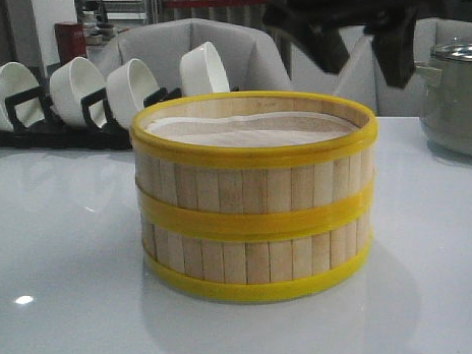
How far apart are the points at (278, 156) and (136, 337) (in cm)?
16.8
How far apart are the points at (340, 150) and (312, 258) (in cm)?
8.9
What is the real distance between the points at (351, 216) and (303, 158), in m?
0.08
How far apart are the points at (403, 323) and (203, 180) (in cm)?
18.5
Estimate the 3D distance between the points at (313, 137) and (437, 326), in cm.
23.8
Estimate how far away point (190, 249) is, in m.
0.39
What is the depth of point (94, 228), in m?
0.53
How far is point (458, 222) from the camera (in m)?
0.54
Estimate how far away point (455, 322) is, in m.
0.38
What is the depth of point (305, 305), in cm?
40.5
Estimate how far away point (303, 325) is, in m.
0.38
